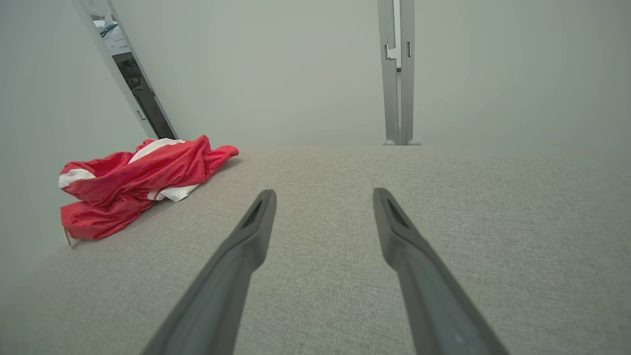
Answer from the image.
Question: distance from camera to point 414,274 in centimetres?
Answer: 6.9 centimeters.

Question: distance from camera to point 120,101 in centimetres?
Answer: 77.6 centimeters.

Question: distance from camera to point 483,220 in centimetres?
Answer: 24.1 centimeters.

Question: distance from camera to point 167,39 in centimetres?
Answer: 85.7 centimeters.

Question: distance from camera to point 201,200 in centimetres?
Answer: 39.3 centimeters.

